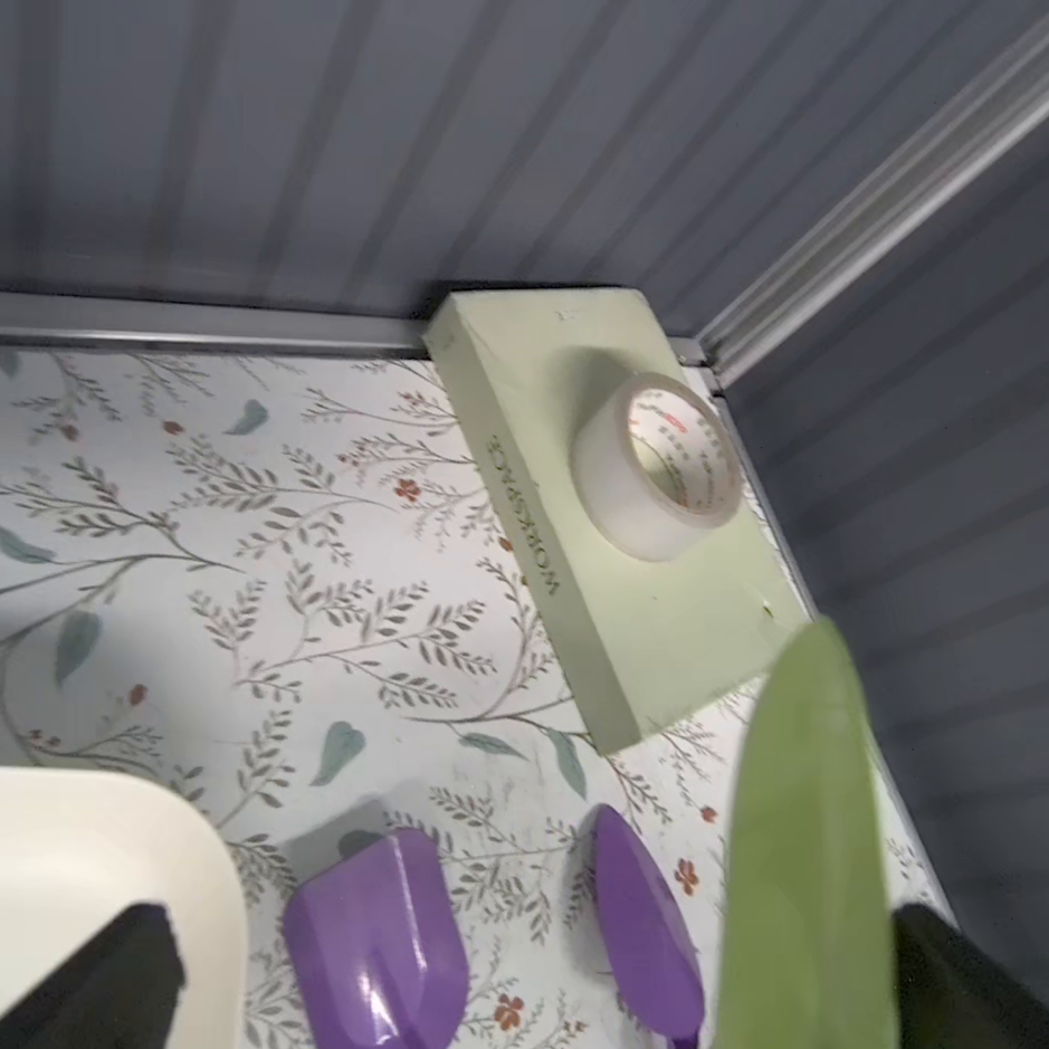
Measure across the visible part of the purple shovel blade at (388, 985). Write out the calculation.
Physical span ~ 6.7 cm
Endpoints: (306, 1009), (467, 963)
Span in pixels = sqrt((467 - 306)**2 + (1009 - 963)**2) = 167 px
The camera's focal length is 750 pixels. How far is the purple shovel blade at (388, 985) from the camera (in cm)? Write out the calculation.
Depth = focal length * physical span / span in pixels = 750 * 6.7 / 167 = 30.1 cm
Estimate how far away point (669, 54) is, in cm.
38.7
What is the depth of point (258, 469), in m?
0.39
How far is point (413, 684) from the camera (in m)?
0.38
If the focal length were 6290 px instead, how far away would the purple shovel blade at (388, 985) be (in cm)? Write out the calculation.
Depth = focal length * physical span / span in pixels = 6290 * 6.7 / 167 = 252.4 cm
